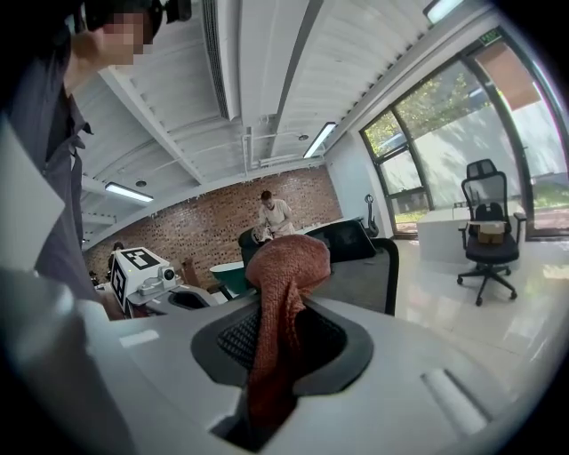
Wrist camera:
> Is the camera more than 0.05 m away from the cloth at (283, 302)? Answer yes or no.
yes
> What's the distance to the spot at pixel (211, 200) from the camera position, in meters? Just the number.
3.05
> From the camera, how far is the spot at pixel (335, 268), in meters? Just the number.
0.57
